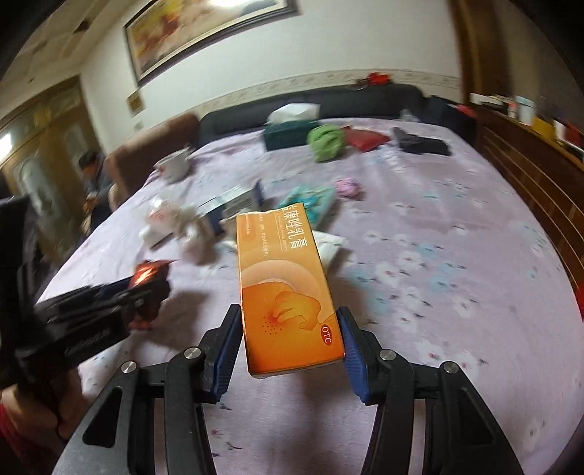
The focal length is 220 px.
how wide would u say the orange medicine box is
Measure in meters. Around 0.045 metres, I'd say.
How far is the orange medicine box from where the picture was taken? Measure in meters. Its depth is about 0.103 metres.
